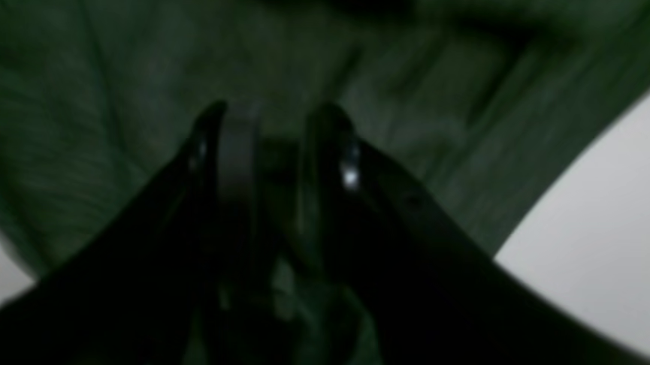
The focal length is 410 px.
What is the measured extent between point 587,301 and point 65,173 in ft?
0.56

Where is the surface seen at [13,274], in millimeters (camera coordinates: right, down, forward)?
(-110, 33, 135)

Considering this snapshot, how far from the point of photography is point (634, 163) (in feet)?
0.42

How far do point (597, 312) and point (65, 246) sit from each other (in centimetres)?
17.0

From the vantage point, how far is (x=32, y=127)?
0.12m

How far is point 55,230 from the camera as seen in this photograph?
0.13 meters

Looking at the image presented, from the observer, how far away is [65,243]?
0.416ft

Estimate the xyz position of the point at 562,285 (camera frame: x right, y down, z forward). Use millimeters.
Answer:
(73, 31, 136)

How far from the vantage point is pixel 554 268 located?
0.14m

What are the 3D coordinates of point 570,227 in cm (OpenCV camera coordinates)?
(7.4, 1.3, 13.3)

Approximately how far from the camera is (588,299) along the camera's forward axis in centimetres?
13.7

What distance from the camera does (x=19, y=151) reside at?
0.12m

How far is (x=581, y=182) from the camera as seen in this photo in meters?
0.13

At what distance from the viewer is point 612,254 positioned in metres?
0.13
